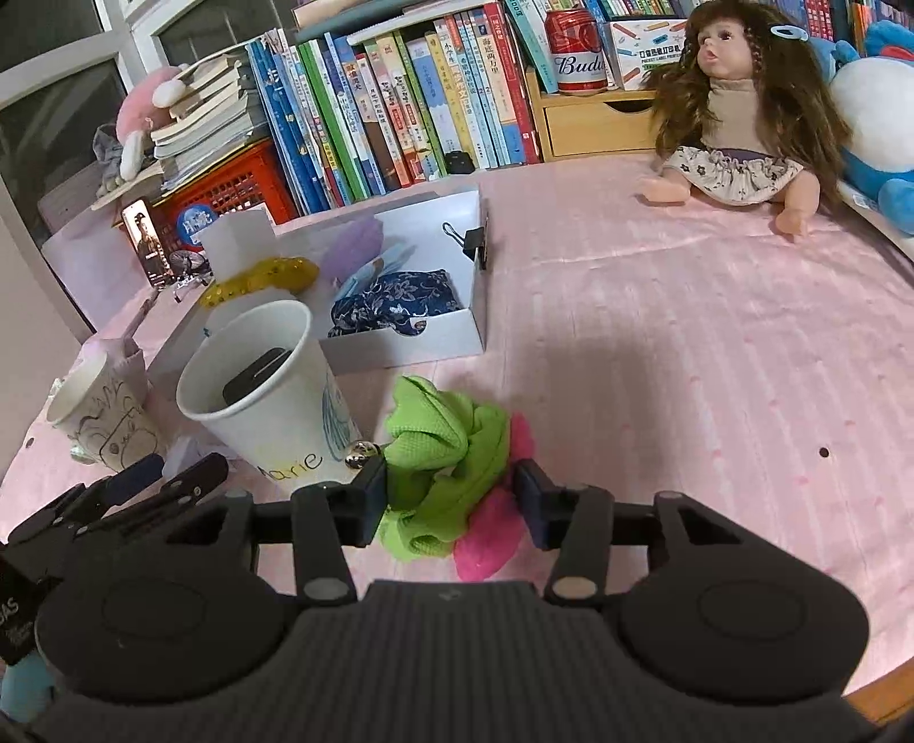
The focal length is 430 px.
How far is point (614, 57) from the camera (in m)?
0.401
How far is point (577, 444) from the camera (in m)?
0.201
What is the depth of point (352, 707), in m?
0.034
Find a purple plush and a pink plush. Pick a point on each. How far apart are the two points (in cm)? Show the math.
Purple plush: at (360, 241), depth ≈ 34.4 cm
Pink plush: at (493, 535), depth ≈ 13.2 cm
Difference across the image ≈ 18.4 cm
Depth difference = 34.4 - 13.2 = 21.2 cm
Straight-line distance = sqrt(difference across the image^2 + depth difference^2) = sqrt(18.4^2 + 21.2^2) = 28.1 cm
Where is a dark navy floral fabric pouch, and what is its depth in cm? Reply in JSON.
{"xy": [398, 298], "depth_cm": 27.4}
